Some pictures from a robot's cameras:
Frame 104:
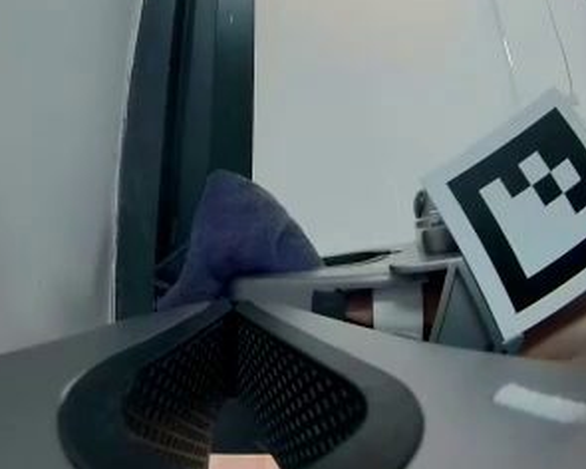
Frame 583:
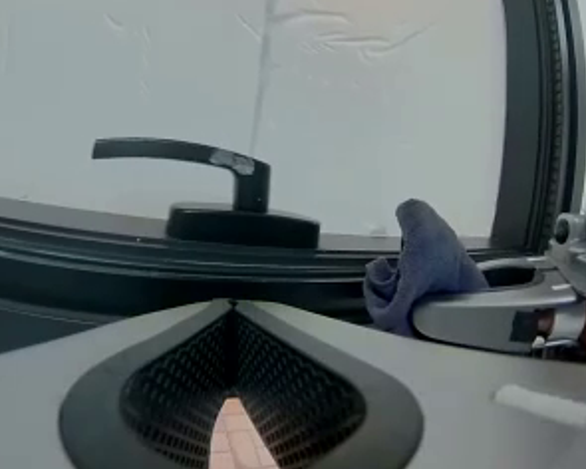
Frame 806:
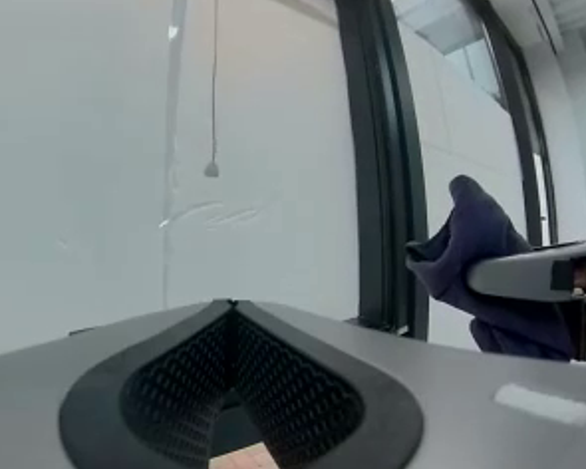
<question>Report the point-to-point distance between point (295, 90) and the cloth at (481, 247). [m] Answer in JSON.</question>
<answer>{"answer_m": 0.438}</answer>
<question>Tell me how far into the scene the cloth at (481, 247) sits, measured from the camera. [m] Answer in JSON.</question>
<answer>{"answer_m": 0.207}</answer>
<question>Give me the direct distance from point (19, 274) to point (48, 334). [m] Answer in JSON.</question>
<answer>{"answer_m": 0.080}</answer>
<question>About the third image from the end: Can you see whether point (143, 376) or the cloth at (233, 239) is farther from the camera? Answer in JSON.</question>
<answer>{"answer": "cloth at (233, 239)"}</answer>
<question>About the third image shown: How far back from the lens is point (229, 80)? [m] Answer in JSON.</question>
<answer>{"answer_m": 0.430}</answer>
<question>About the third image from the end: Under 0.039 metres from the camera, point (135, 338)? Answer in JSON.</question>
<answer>{"answer": false}</answer>
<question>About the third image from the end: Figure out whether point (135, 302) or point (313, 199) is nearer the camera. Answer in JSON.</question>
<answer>{"answer": "point (135, 302)"}</answer>
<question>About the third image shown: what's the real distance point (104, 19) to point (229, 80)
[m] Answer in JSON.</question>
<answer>{"answer_m": 0.218}</answer>
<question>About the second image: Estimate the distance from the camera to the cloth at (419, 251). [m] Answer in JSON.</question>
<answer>{"answer_m": 0.182}</answer>
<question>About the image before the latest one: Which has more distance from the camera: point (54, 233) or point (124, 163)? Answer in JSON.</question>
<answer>{"answer": "point (124, 163)"}</answer>
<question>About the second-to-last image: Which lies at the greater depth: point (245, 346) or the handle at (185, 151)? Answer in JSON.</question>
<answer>{"answer": "handle at (185, 151)"}</answer>
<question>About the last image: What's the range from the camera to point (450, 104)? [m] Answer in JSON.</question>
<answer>{"answer_m": 1.020}</answer>
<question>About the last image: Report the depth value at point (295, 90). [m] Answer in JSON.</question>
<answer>{"answer_m": 0.521}</answer>
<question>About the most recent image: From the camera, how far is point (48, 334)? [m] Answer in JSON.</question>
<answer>{"answer_m": 0.284}</answer>
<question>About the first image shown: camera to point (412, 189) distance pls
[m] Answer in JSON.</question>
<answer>{"answer_m": 0.354}</answer>
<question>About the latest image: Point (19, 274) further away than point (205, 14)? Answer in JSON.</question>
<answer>{"answer": false}</answer>
